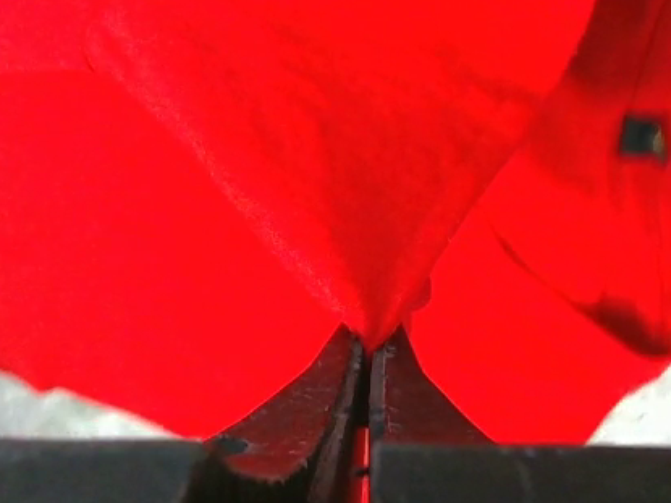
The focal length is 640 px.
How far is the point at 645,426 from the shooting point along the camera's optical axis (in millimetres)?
272

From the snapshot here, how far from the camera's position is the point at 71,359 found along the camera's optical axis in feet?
1.43

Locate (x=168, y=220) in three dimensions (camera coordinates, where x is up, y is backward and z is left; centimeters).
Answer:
(1.6, -33.7, 8.5)

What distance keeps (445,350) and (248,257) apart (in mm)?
109

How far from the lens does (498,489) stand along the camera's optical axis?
1.24 inches

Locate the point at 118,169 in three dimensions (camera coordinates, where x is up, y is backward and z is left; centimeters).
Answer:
(4.2, -33.4, 10.9)

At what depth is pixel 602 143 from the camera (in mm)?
222

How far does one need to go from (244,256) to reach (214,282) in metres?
0.03

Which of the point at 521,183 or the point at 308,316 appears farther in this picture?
the point at 308,316

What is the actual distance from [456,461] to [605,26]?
8.07 inches

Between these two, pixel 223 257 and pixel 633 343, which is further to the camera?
pixel 223 257

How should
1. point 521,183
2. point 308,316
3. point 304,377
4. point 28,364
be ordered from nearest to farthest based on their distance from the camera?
point 304,377 → point 521,183 → point 308,316 → point 28,364

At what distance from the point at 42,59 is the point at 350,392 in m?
0.28

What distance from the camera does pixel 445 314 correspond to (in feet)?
0.93

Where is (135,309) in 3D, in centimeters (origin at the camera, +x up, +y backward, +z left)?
(-3.4, -38.3, 11.6)

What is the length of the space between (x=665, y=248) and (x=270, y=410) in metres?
0.20

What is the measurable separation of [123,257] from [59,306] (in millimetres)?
78

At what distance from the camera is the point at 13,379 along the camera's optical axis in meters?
0.49

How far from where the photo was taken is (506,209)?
25.0cm

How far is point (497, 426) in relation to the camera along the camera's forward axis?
1.005 feet

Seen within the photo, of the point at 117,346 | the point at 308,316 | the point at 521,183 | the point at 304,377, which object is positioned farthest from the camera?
the point at 117,346

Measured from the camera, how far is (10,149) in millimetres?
360

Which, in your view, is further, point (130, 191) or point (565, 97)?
point (130, 191)
